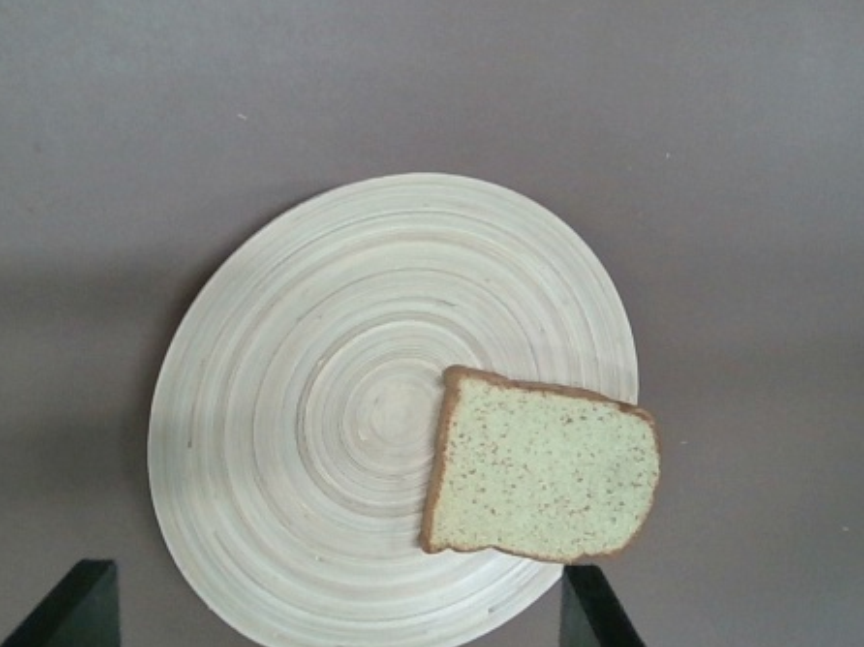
lateral correction for the bread @ column 545, row 471: Right
the plate @ column 299, row 388 L/R: Left
